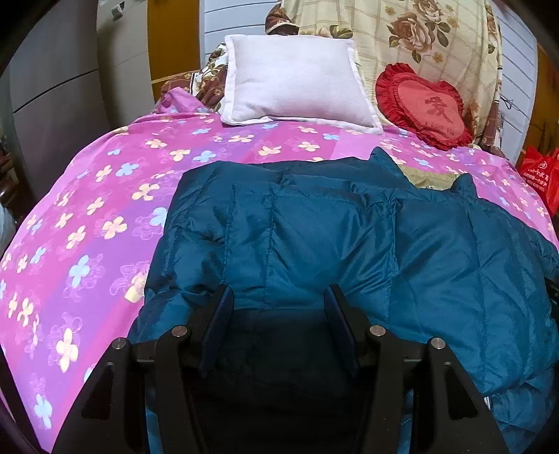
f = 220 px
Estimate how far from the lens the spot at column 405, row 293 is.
109 millimeters
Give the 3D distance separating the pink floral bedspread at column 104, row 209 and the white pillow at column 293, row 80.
482 millimeters
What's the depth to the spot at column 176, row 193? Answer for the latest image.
165 millimeters
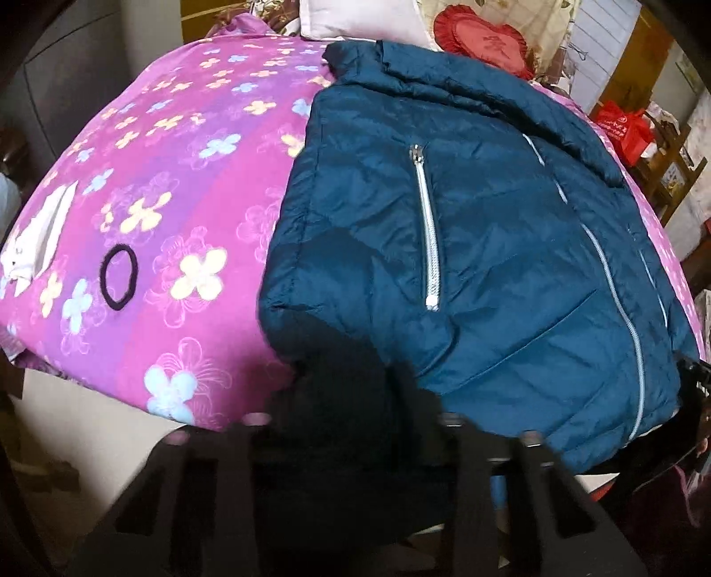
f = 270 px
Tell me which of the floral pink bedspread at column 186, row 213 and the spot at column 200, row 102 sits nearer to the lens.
The floral pink bedspread at column 186, row 213
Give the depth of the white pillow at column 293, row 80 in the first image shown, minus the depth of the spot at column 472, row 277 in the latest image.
290 millimeters
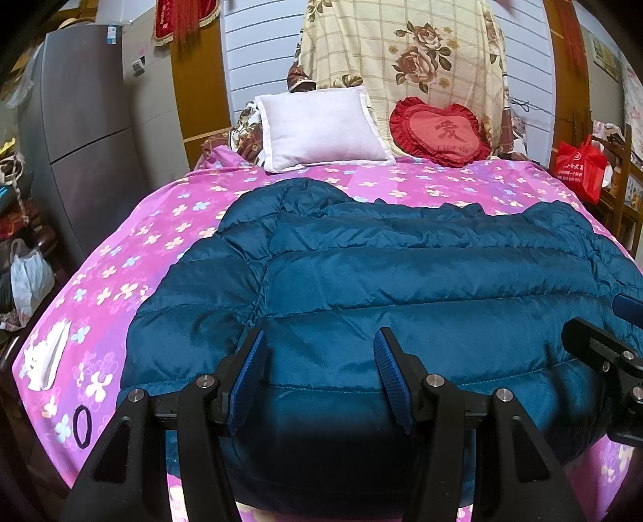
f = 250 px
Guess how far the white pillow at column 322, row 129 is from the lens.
692 millimeters
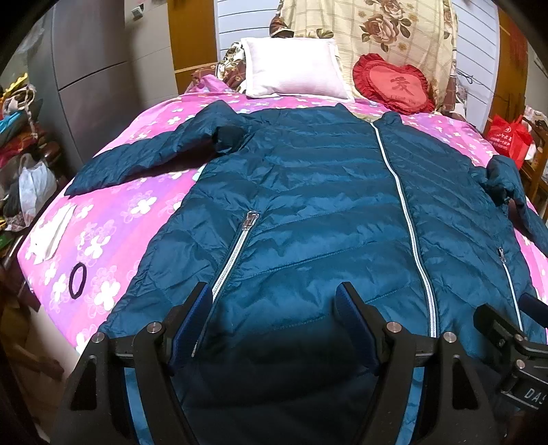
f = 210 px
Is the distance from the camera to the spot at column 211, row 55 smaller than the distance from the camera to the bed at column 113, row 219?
No
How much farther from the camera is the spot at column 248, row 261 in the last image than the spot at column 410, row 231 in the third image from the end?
25 millimeters
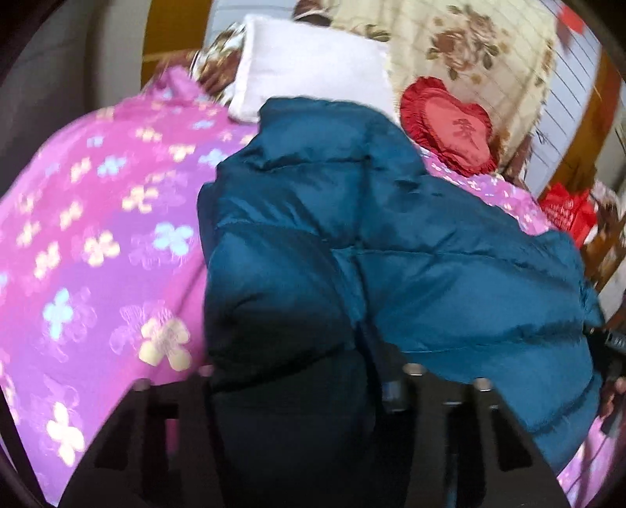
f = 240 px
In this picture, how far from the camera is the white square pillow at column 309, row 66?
388 millimeters
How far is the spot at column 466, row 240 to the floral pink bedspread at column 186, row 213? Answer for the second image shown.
188 millimeters
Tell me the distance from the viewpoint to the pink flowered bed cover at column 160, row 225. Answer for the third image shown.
469 millimeters
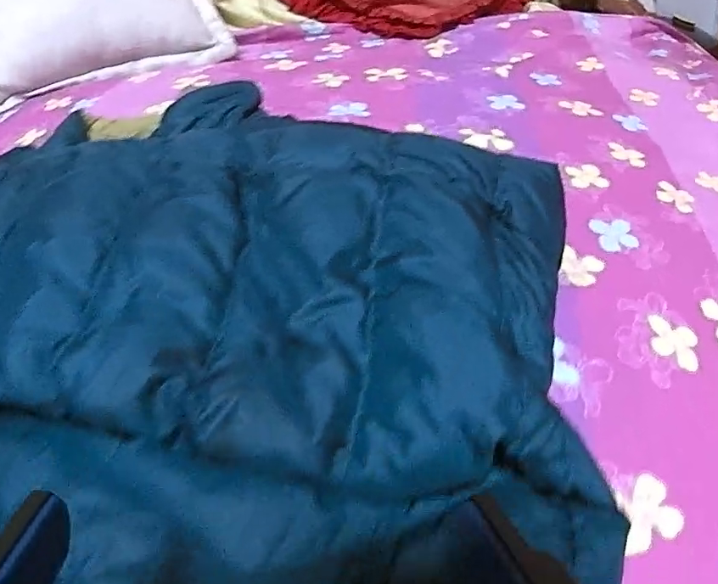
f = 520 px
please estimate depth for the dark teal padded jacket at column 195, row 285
205 millimeters
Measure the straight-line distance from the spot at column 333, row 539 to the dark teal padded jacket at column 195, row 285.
114 millimeters
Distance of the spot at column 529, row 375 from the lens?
175 millimeters
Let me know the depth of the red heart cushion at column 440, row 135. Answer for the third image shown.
805 millimeters
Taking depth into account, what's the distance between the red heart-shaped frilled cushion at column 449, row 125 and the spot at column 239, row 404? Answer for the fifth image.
888 millimeters
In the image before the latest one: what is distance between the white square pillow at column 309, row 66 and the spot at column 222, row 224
485 millimeters
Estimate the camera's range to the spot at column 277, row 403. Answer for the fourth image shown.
96 millimeters
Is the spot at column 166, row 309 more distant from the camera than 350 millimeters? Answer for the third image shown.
No
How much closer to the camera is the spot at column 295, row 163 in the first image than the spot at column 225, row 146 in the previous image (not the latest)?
62 millimeters
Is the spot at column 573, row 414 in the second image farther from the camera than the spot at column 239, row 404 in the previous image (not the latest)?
Yes
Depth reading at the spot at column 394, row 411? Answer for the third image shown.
79 millimeters
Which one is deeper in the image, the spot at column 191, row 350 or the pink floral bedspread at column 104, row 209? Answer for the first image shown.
The pink floral bedspread at column 104, row 209
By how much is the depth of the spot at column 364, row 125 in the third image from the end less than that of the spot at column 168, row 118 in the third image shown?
651 millimeters
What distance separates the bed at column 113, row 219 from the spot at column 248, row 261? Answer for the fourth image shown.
234 millimeters
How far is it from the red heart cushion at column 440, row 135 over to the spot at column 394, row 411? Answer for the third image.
1040 millimeters
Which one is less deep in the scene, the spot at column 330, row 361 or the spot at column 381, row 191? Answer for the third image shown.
The spot at column 330, row 361
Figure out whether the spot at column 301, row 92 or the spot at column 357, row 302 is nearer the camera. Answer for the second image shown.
The spot at column 357, row 302
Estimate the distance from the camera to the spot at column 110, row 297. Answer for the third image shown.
290 millimeters
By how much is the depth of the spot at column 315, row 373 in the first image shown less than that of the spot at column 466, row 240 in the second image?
60 millimeters
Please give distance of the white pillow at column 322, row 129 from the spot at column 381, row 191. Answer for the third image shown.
354 millimeters
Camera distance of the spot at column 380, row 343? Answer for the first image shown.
64 millimeters
